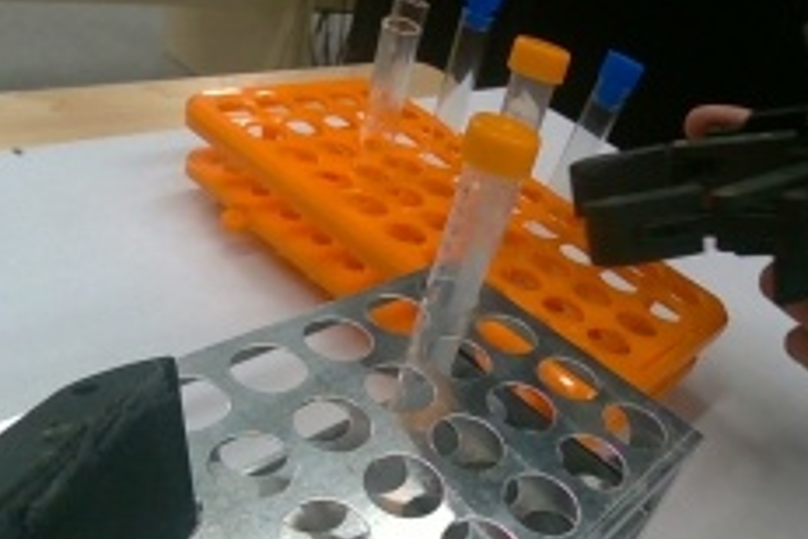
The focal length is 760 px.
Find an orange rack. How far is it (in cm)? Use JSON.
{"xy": [341, 204], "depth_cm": 30.8}
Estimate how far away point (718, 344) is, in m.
0.412
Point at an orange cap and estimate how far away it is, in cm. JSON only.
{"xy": [501, 141], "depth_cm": 20.2}
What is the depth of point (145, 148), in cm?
39.6
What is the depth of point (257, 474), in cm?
16.2
